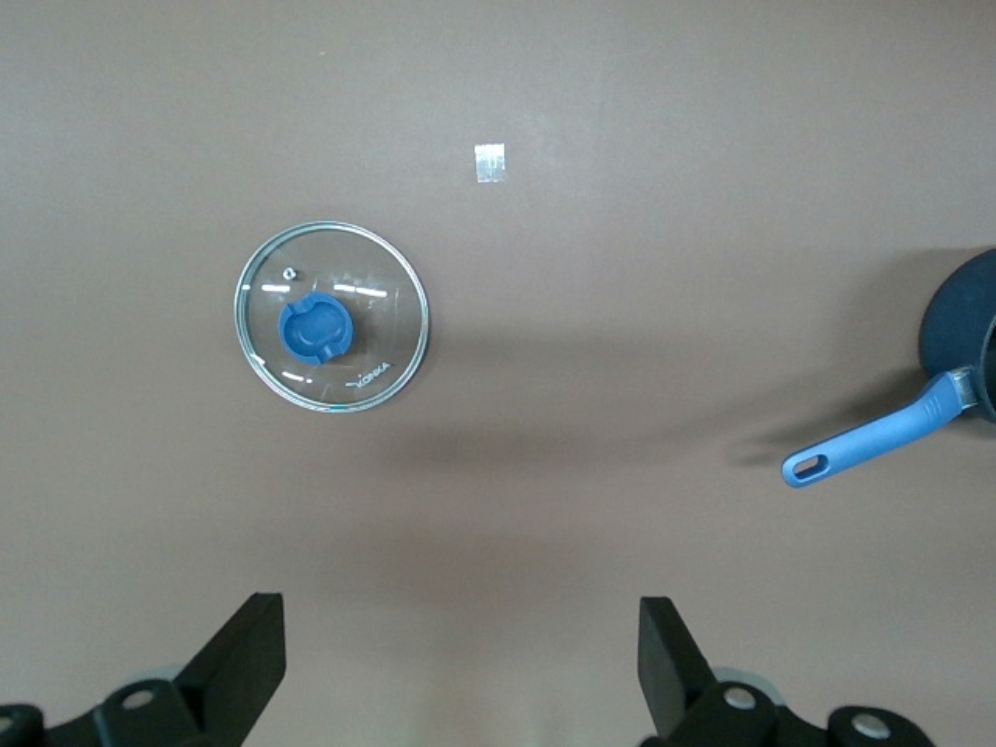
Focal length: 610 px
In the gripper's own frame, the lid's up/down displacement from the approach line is 10 cm up.
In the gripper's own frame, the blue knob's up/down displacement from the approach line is 8 cm up.
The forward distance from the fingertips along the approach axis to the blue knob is 34 cm.
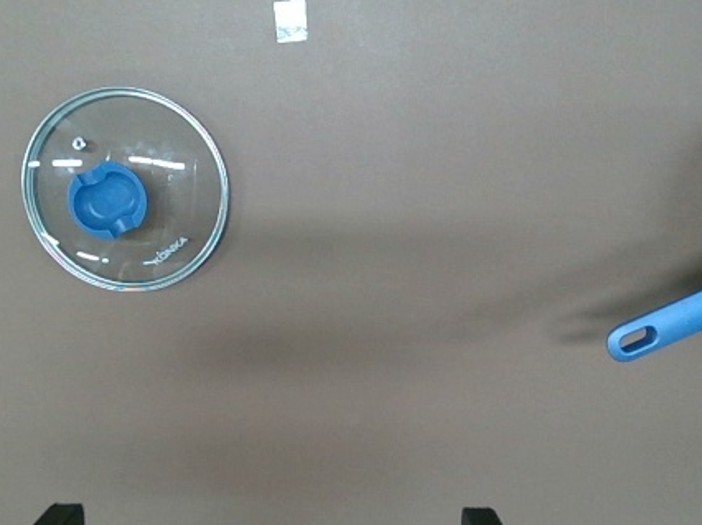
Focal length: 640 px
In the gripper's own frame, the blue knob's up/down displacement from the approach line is 10 cm up.
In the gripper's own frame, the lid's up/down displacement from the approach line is 12 cm up.
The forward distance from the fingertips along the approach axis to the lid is 33 cm.
